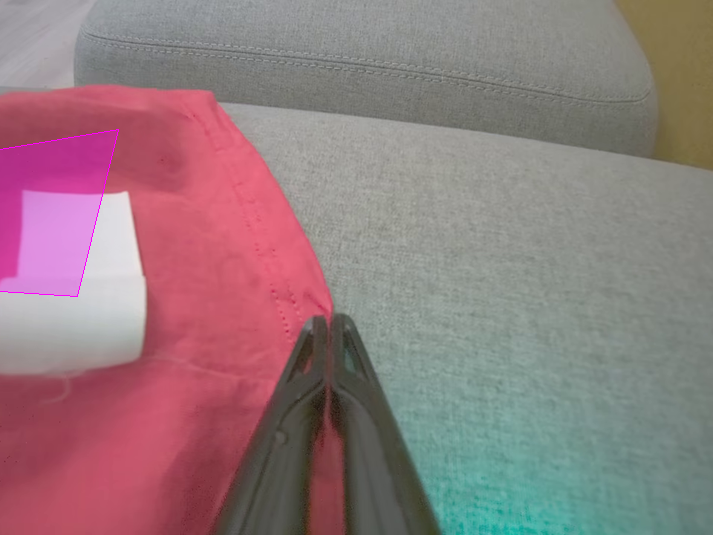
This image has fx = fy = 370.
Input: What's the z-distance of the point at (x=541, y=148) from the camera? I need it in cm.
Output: Estimated at 19.2 cm.
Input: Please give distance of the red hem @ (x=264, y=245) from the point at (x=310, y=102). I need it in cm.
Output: Close to 23.0 cm.
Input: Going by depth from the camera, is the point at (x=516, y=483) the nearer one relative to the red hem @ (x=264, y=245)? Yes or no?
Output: Yes
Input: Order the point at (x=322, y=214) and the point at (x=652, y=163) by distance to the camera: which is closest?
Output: Looks like the point at (x=322, y=214).
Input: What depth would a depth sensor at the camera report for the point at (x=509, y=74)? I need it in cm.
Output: It's roughly 29.8 cm from the lens.
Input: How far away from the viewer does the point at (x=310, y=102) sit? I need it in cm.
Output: It's 30.7 cm away.
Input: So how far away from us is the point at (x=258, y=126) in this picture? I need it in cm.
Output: It's about 17.3 cm away.
